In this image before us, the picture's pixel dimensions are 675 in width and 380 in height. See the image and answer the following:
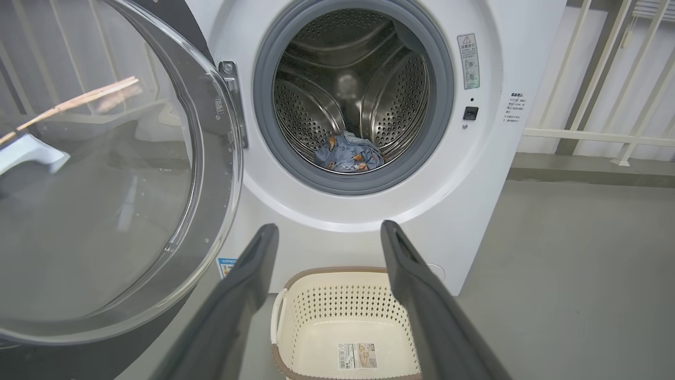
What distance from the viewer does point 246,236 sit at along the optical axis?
1.658 ft

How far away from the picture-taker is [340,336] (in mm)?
527

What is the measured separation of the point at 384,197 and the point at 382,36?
15.11 inches

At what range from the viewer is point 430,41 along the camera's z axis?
0.355 m

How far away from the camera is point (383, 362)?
0.482 metres

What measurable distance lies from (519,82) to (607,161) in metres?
1.285

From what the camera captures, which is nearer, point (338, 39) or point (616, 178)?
point (338, 39)

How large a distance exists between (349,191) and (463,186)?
0.202m

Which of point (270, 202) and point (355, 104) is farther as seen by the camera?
point (355, 104)

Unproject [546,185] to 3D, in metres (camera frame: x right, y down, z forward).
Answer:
(0.950, 0.006, 1.132)

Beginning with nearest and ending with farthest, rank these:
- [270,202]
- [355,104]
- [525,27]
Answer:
[525,27] → [270,202] → [355,104]

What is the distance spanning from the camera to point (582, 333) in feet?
1.724

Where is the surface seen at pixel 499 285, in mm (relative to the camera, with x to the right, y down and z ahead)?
(416, 259, 643)

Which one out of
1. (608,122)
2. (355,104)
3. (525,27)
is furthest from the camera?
(608,122)

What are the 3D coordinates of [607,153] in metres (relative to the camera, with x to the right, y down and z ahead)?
(1.290, -0.148, 1.158)

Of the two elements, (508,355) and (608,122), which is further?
(608,122)

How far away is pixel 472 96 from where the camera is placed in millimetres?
395

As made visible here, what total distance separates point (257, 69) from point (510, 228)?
3.002ft

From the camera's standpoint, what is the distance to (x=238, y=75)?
1.224ft

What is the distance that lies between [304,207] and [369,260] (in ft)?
0.604

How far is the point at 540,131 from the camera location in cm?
116.9

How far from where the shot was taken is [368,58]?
626 mm

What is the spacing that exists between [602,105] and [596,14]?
379 mm
